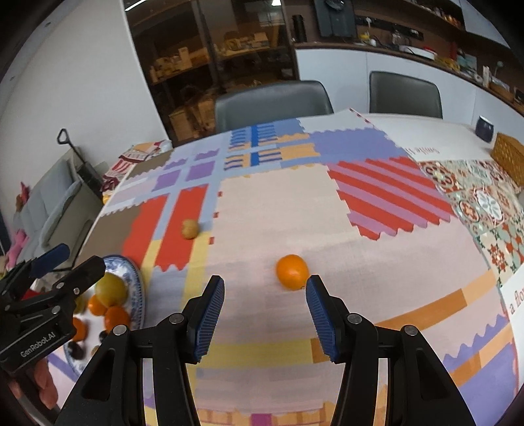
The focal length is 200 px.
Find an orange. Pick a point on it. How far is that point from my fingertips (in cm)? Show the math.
Where the fingertips would meet: pixel (267, 281), depth ≈ 12.9 cm
Orange: pixel (291, 268), depth ≈ 18.7 cm
Ahead = object depth − fingertip depth = 18.7 − 12.9 = 5.8 cm
Right of the fingertips ≈ 2.4 cm
Down from the fingertips ≈ 0.4 cm
Straight-line distance = √(ahead² + right² + down²) = √(5.8² + 2.4² + 0.4²) = 6.3 cm
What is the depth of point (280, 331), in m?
0.173
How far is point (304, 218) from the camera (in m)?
0.262
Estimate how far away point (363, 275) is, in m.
0.194
